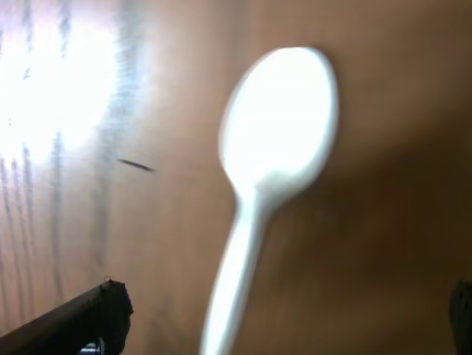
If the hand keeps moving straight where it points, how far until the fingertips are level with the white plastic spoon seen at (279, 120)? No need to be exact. about 0.07 metres
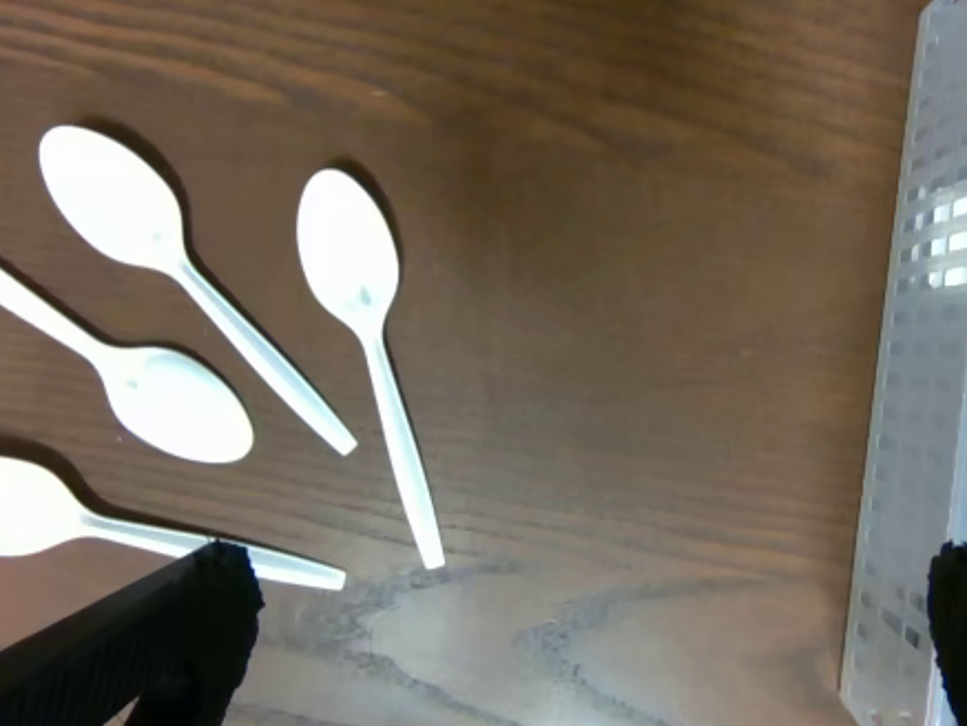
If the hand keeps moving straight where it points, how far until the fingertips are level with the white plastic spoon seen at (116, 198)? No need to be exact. about 0.21 metres
